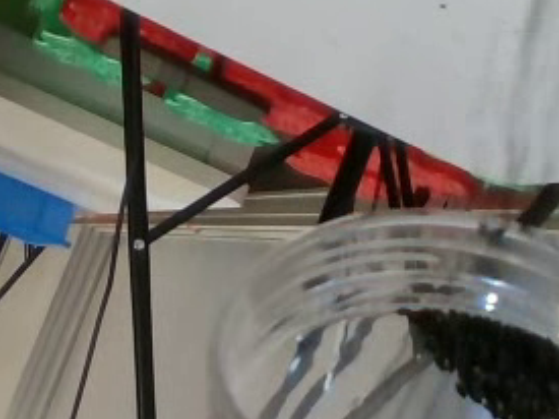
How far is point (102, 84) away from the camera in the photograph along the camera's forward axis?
128.0cm

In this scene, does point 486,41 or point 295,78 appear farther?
point 295,78

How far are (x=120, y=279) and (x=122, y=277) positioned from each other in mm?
10

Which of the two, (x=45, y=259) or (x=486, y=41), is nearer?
(x=486, y=41)

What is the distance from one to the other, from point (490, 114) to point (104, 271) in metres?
2.073

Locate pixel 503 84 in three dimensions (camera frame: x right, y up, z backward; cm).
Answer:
(11.5, 6.4, -66.4)

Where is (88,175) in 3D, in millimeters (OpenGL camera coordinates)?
(-250, 45, -1605)

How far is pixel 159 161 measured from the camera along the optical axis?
4.360ft

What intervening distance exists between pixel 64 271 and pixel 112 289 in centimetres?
39.1

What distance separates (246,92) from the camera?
3.520ft

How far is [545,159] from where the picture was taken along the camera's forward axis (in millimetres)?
770

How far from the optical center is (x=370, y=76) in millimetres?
733

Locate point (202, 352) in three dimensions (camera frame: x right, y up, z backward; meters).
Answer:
(-0.122, -0.229, -1.950)

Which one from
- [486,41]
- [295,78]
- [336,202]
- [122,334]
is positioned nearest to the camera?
[486,41]

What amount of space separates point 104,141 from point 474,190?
402mm

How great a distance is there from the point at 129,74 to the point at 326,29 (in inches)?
11.84

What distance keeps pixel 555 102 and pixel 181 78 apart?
0.497 m

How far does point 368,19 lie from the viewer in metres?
0.644

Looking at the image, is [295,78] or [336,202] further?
[336,202]

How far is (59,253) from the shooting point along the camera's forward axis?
3052 millimetres

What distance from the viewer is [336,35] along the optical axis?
688 mm

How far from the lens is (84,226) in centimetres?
290.7

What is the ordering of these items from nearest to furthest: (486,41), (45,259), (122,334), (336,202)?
(486,41)
(336,202)
(122,334)
(45,259)
